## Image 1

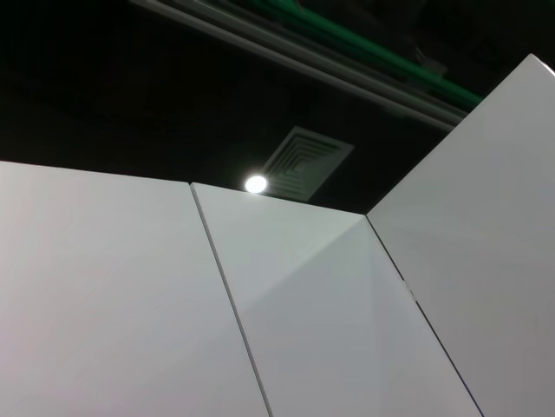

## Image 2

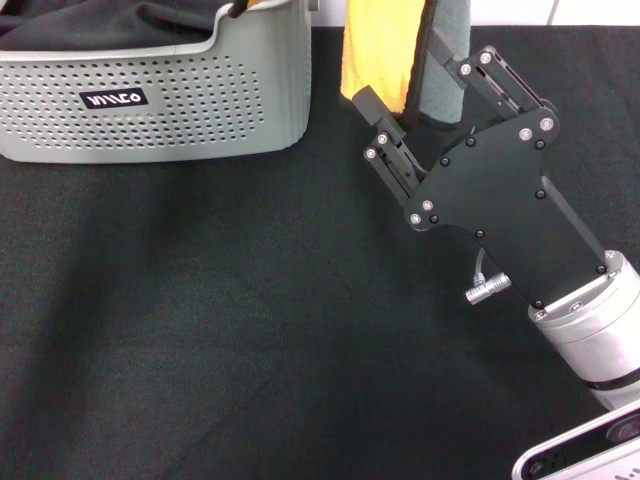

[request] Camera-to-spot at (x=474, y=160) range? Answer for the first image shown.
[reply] The camera is 0.84 meters from the spot at (x=474, y=160).
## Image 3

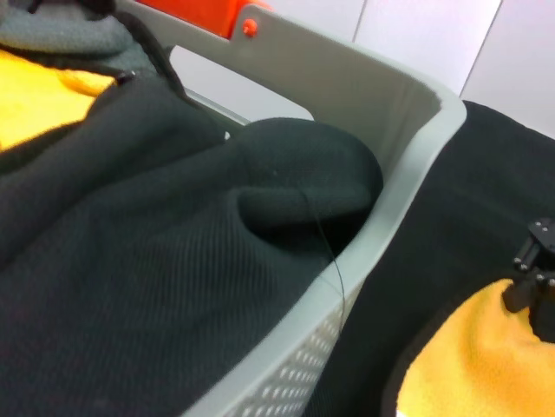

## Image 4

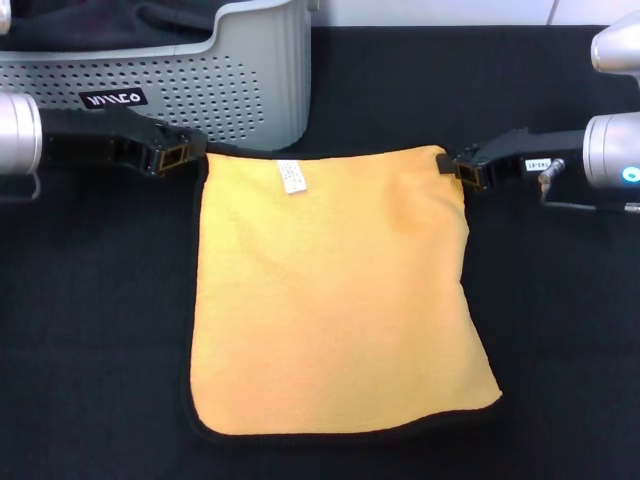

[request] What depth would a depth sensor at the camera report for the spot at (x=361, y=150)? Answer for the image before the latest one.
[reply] Looks like 0.20 meters.
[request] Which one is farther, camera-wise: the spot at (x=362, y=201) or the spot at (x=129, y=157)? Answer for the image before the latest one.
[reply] That's the spot at (x=362, y=201).
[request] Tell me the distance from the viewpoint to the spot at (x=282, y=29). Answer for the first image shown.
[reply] I'd say 2.08 meters.
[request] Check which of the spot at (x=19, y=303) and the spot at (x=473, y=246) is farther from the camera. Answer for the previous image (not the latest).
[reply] It would be the spot at (x=473, y=246).
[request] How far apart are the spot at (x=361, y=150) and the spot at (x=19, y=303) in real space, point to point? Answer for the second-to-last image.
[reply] About 0.14 meters apart.
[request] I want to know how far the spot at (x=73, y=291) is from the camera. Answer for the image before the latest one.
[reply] Roughly 0.11 meters.
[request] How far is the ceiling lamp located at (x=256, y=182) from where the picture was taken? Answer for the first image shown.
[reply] Close to 2.69 meters.
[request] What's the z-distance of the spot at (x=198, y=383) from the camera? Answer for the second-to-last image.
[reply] Its depth is about 0.11 meters.
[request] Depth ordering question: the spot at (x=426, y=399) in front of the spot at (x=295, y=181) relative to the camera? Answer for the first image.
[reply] yes
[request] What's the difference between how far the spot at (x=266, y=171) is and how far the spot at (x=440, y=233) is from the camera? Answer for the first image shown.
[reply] Around 1.81 meters deeper.
